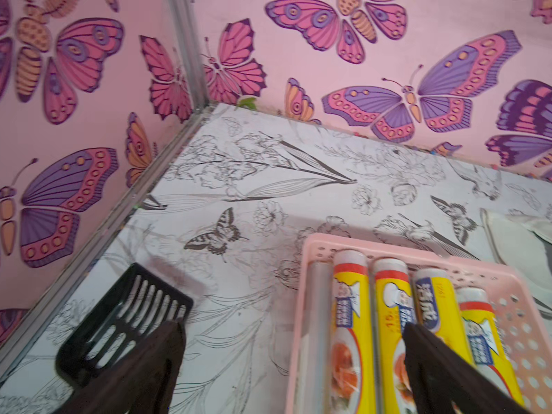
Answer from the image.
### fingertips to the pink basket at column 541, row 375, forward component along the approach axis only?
68 millimeters

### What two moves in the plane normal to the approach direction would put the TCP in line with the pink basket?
right: 240 millimeters, then down: 153 millimeters

